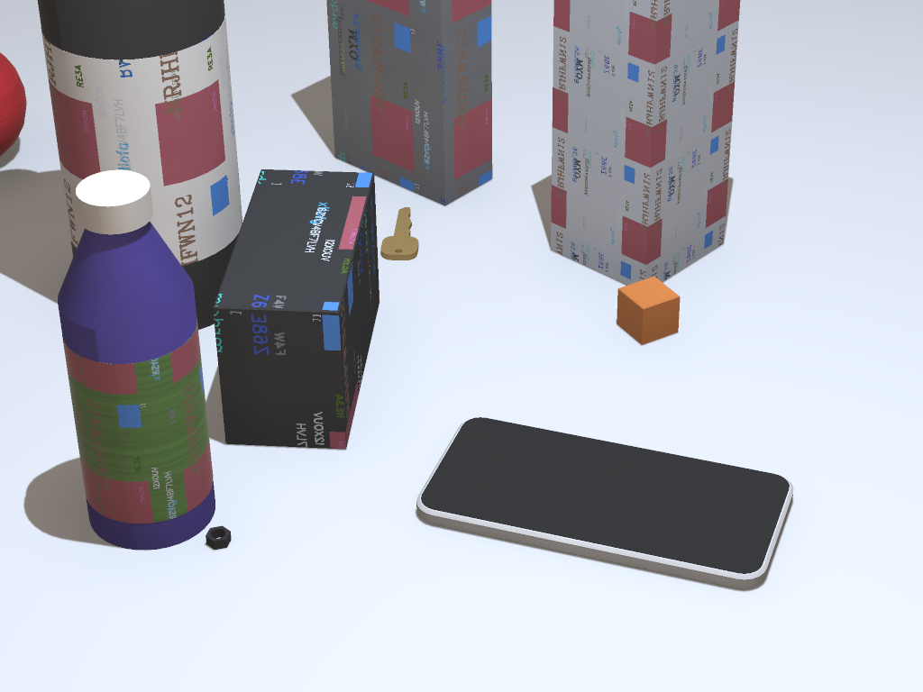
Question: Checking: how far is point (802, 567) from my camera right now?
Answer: 89.2 centimetres, roughly.

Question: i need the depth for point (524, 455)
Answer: About 94.7 centimetres.

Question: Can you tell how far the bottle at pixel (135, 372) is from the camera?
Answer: About 85.5 centimetres.

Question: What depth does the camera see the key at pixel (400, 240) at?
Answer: 111.6 centimetres or so.

